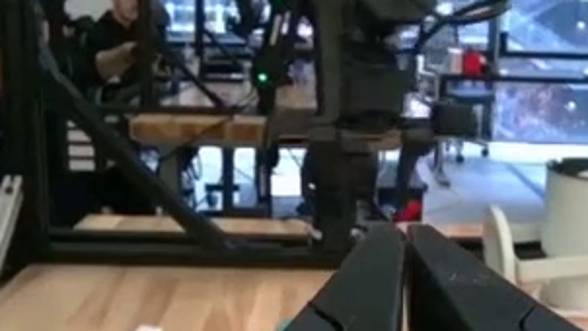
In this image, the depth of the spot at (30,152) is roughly 29.4 inches.
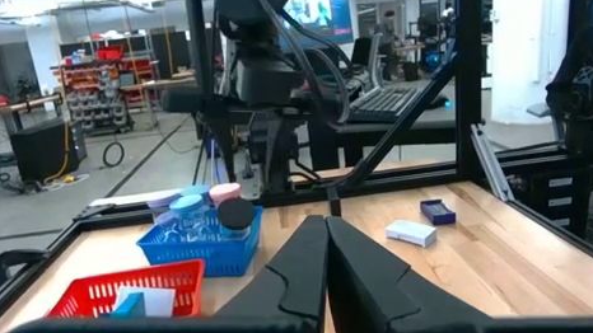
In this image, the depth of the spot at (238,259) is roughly 21.0 inches.
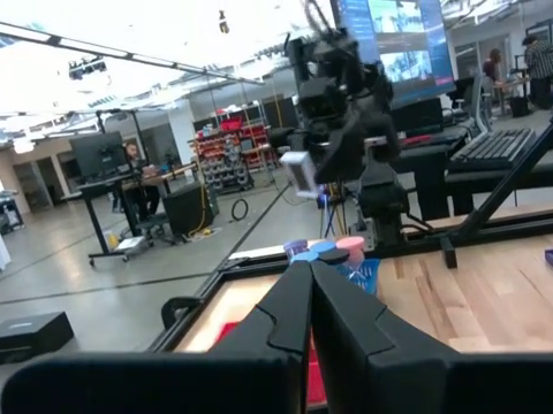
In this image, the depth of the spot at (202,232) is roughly 148.4 inches.
